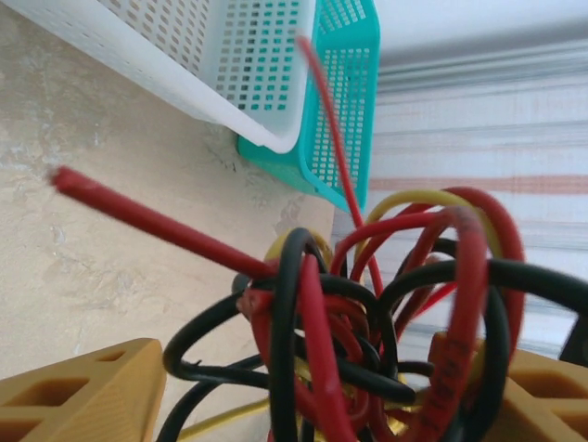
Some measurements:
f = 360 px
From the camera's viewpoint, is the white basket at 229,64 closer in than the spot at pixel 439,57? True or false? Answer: true
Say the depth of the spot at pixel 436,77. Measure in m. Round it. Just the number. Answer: 0.79
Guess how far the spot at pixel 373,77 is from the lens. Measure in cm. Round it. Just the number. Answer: 62
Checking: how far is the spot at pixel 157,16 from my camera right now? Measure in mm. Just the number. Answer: 316
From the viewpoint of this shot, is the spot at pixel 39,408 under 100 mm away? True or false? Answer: true
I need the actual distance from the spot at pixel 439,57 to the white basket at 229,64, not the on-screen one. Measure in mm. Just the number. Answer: 613
